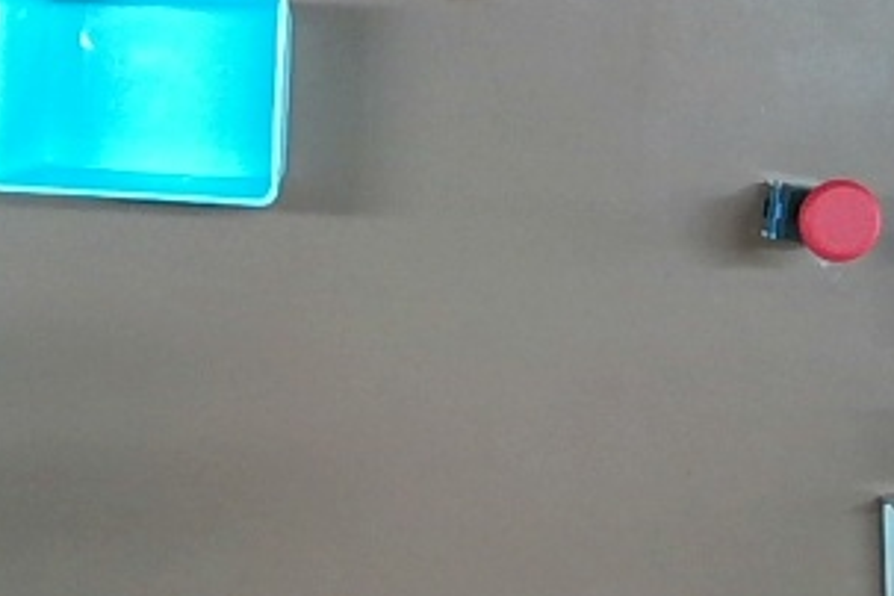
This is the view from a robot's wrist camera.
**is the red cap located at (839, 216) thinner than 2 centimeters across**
No

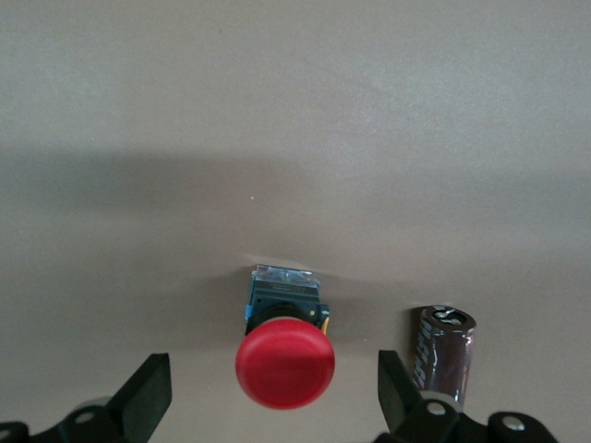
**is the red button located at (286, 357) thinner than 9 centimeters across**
Yes

